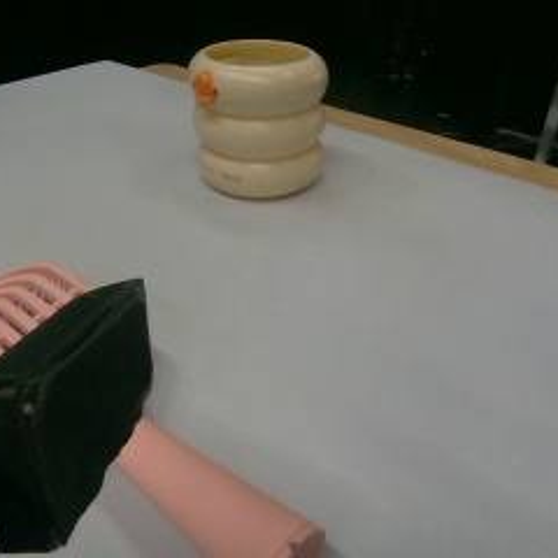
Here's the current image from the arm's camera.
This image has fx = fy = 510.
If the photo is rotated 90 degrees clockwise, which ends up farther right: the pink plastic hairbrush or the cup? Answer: the cup
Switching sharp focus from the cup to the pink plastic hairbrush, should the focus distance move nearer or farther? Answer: nearer
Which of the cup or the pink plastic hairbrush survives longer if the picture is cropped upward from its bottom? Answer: the cup
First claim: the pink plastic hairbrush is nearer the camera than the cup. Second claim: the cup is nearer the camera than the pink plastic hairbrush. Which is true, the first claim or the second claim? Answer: the first claim
